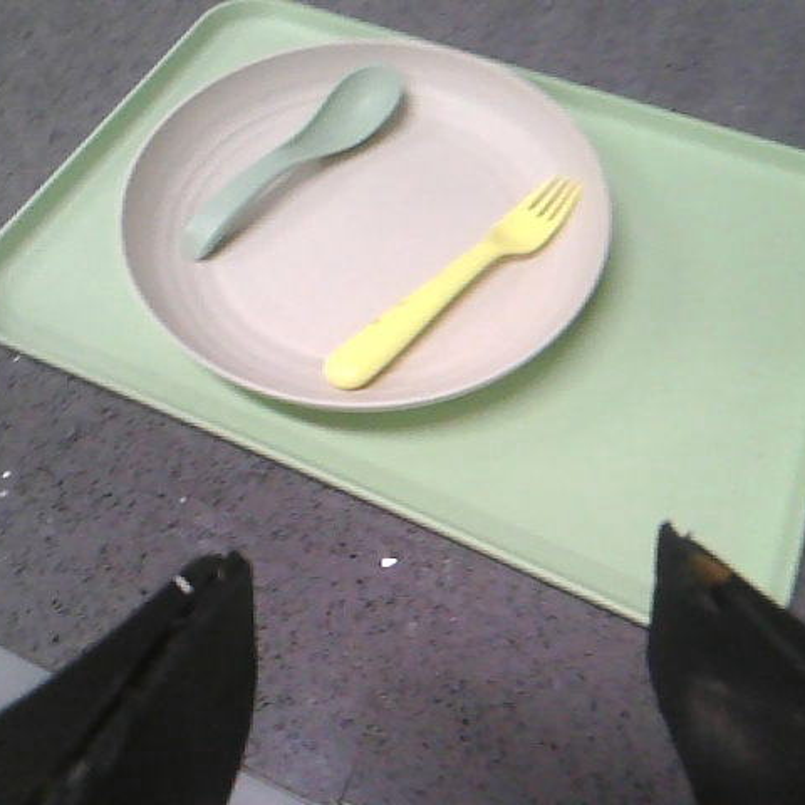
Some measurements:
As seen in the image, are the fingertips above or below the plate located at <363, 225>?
In the image, the fingertips are below the plate located at <363, 225>.

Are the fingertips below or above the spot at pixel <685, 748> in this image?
The fingertips appear above the spot at pixel <685, 748> in the image.

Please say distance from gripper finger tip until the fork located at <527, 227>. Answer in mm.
Around 308 mm to the fork located at <527, 227>.

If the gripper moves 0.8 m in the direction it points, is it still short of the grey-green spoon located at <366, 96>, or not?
no

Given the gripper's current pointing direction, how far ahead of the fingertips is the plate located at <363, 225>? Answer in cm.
31.5 cm or so.

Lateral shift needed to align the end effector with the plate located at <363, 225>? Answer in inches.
1.5 in to the left, more or less.

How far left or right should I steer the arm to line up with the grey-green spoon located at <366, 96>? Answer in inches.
1.6 in to the left to line up with the grey-green spoon located at <366, 96>.

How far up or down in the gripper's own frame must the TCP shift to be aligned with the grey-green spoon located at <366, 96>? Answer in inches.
The gripper's vertical error to the grey-green spoon located at <366, 96>, expressed in its own frame, is 2.3 in up.

